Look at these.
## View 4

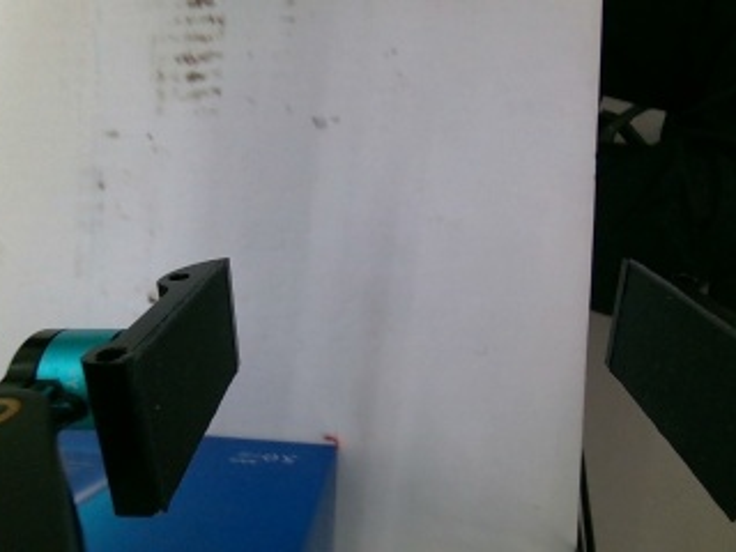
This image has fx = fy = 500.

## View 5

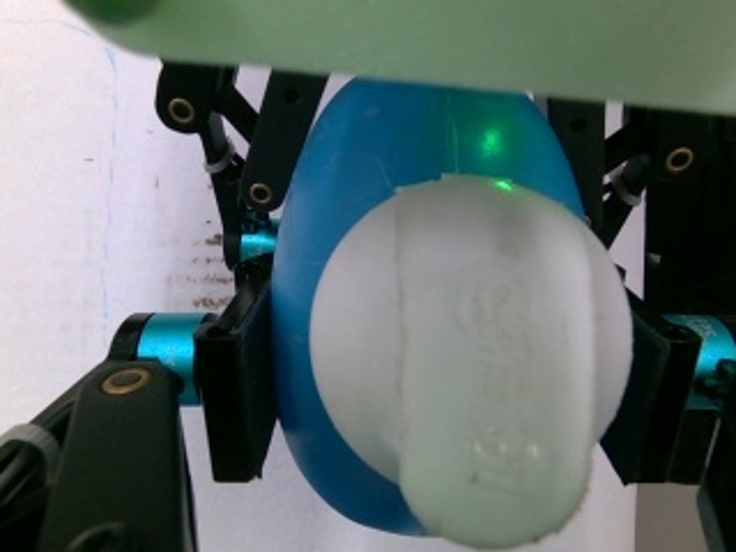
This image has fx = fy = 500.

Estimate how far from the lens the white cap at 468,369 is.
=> ~54 millimetres
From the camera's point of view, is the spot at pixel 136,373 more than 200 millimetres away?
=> no
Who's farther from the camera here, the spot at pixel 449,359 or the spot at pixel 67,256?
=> the spot at pixel 67,256
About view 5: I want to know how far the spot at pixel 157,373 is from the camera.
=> ~73 millimetres
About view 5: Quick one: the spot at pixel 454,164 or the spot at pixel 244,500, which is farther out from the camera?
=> the spot at pixel 244,500
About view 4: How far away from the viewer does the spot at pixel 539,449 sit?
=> ~285 millimetres
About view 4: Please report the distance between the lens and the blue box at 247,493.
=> ~233 millimetres
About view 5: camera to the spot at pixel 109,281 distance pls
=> ~273 millimetres
